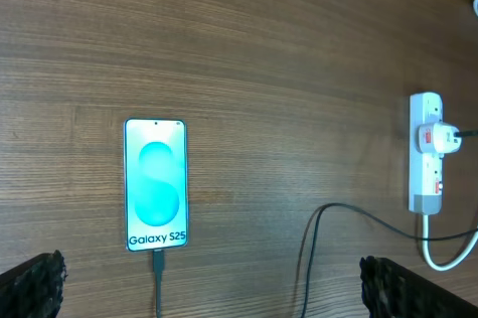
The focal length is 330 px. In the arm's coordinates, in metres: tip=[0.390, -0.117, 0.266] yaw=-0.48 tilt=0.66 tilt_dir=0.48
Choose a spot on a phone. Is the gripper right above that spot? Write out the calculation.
Phone: pixel (155, 166)
Going straight down, the gripper lands at: (109, 202)
Offset right in the picture ≈ 0.047 m
Offset up in the picture ≈ 0.040 m
Picture right, in the arm's axes = (cos(yaw), sin(yaw)) = (cos(-0.48), sin(-0.48)) = (0.887, -0.462)
Picture up, in the arm's axes = (-sin(yaw), cos(yaw)) = (0.462, 0.887)
Move = offset right × picture right + offset up × picture up = 0.047 × (0.887, -0.462) + 0.040 × (0.462, 0.887) = (0.060, 0.014) m
New position = tip + move = (0.390, -0.117) + (0.060, 0.014) = (0.450, -0.103) m
Distance to move = √(0.060² + 0.014²) = 0.062 m
Lined up (within 0.02 m)? 0.062 ≥ 0.02, so no
